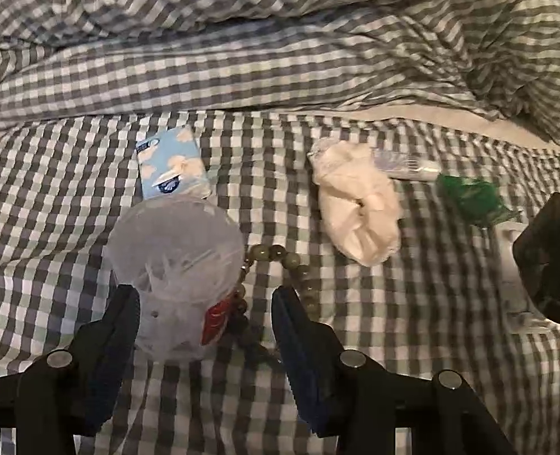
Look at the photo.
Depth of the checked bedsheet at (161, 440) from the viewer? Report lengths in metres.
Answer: 0.166 metres
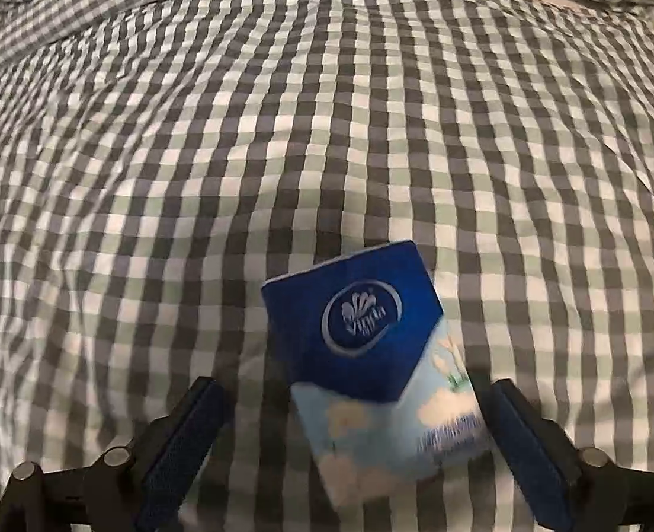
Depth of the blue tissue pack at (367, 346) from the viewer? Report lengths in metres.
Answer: 0.103 metres
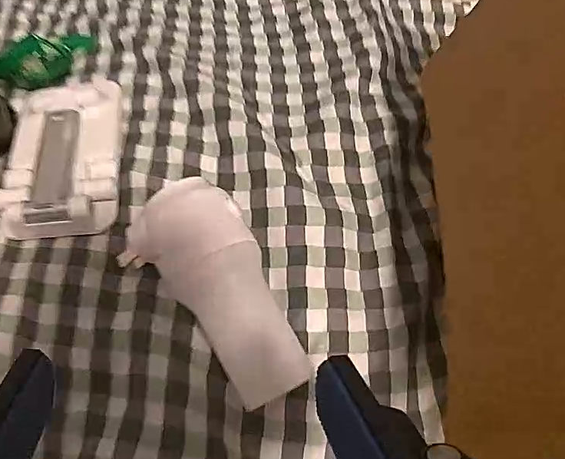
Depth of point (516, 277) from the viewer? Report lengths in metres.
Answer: 0.146 metres
